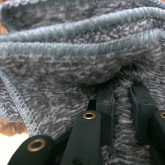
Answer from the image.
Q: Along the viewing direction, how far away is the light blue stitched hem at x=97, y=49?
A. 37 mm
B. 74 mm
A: B. 74 mm
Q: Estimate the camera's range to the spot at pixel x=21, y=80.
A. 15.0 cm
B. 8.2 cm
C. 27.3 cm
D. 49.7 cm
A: B. 8.2 cm
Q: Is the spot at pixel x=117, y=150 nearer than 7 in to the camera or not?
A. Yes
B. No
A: A. Yes
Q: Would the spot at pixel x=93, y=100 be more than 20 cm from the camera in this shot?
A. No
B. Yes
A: A. No
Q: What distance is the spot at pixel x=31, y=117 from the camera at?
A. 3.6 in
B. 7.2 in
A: A. 3.6 in
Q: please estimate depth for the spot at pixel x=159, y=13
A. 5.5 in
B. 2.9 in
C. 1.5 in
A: B. 2.9 in
